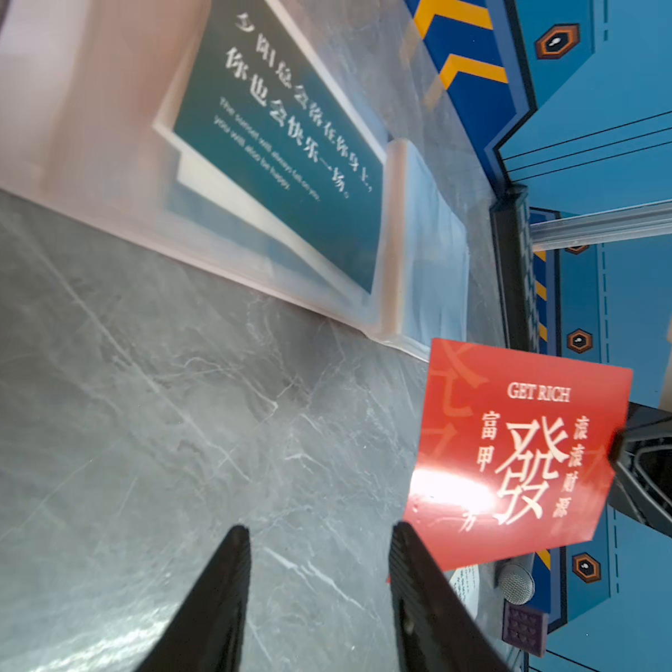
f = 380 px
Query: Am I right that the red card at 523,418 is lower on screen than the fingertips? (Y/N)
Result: N
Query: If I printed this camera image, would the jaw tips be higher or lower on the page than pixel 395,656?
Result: higher
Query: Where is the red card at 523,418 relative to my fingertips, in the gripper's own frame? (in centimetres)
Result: 9.0 cm to the right, then 2.1 cm down, then 7.1 cm forward
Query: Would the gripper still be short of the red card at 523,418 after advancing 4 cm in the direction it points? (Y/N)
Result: Y
